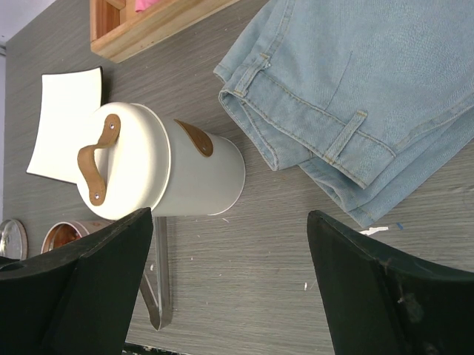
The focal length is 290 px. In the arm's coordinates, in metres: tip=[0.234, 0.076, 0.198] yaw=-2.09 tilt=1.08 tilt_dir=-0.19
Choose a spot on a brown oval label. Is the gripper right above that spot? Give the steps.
Brown oval label: pixel (201, 140)
Going straight down, the gripper lands at: (323, 215)
Error right in the image ~ -0.100 m
Error up in the image ~ 0.076 m
Image right, in the arm's axes = (cos(yaw), sin(yaw)) = (cos(-2.09), sin(-2.09)) = (-0.496, -0.868)
Image up, in the arm's axes = (-sin(yaw), cos(yaw)) = (0.868, -0.496)
Move = error right * image right + error up * image up = -0.100 * (-0.496, -0.868) + 0.076 * (0.868, -0.496) = (0.116, 0.049) m
New position = tip + move = (0.234, 0.076) + (0.116, 0.049) = (0.350, 0.125) m
Distance to move = sqrt(0.116**2 + 0.049**2) = 0.126 m
Lined up (within 0.02 m)? 0.126 >= 0.02, so no
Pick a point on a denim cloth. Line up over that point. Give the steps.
Denim cloth: pixel (348, 90)
Going straight down, the gripper lands at: (323, 215)
Error right in the image ~ 0.035 m
Error up in the image ~ 0.125 m
Image right, in the arm's axes = (cos(yaw), sin(yaw)) = (cos(-2.09), sin(-2.09)) = (-0.496, -0.868)
Image up, in the arm's axes = (-sin(yaw), cos(yaw)) = (0.868, -0.496)
Move = error right * image right + error up * image up = 0.035 * (-0.496, -0.868) + 0.125 * (0.868, -0.496) = (0.091, -0.092) m
New position = tip + move = (0.234, 0.076) + (0.091, -0.092) = (0.325, -0.016) m
Distance to move = sqrt(0.091**2 + (-0.092)**2) = 0.129 m
Lined up before moving (within 0.02 m)? 0.129 >= 0.02, so no
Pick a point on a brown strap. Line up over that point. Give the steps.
Brown strap: pixel (96, 184)
Going straight down, the gripper lands at: (323, 215)
Error right in the image ~ -0.152 m
Error up in the image ~ 0.026 m
Image right, in the arm's axes = (cos(yaw), sin(yaw)) = (cos(-2.09), sin(-2.09)) = (-0.496, -0.868)
Image up, in the arm's axes = (-sin(yaw), cos(yaw)) = (0.868, -0.496)
Move = error right * image right + error up * image up = -0.152 * (-0.496, -0.868) + 0.026 * (0.868, -0.496) = (0.098, 0.119) m
New position = tip + move = (0.234, 0.076) + (0.098, 0.119) = (0.332, 0.195) m
Distance to move = sqrt(0.098**2 + 0.119**2) = 0.154 m
Lined up before moving (within 0.02 m)? 0.154 >= 0.02, so no
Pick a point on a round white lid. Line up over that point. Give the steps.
Round white lid: pixel (134, 166)
Going straight down, the gripper lands at: (323, 215)
Error right in the image ~ -0.112 m
Error up in the image ~ 0.039 m
Image right, in the arm's axes = (cos(yaw), sin(yaw)) = (cos(-2.09), sin(-2.09)) = (-0.496, -0.868)
Image up, in the arm's axes = (-sin(yaw), cos(yaw)) = (0.868, -0.496)
Move = error right * image right + error up * image up = -0.112 * (-0.496, -0.868) + 0.039 * (0.868, -0.496) = (0.089, 0.078) m
New position = tip + move = (0.234, 0.076) + (0.089, 0.078) = (0.323, 0.154) m
Distance to move = sqrt(0.089**2 + 0.078**2) = 0.118 m
Lined up before moving (within 0.02 m)? 0.118 >= 0.02, so no
